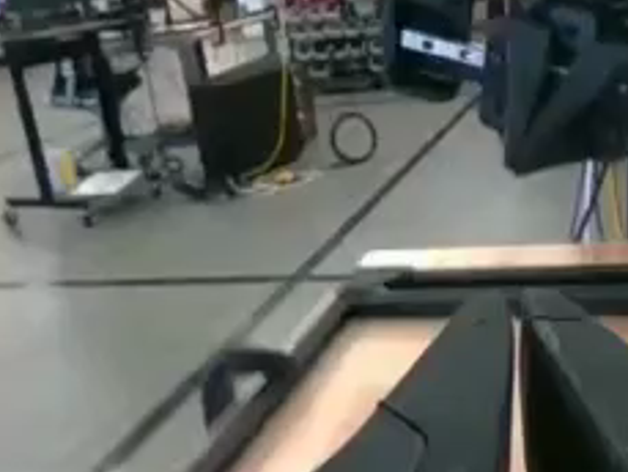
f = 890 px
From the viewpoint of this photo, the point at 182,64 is 510 cm away.
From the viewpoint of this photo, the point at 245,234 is 416 cm away.
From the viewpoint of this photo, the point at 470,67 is 42 cm away.
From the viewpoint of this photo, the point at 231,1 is 575 cm away.
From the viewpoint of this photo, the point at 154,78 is 575 cm away.
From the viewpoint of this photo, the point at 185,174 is 506 cm away.
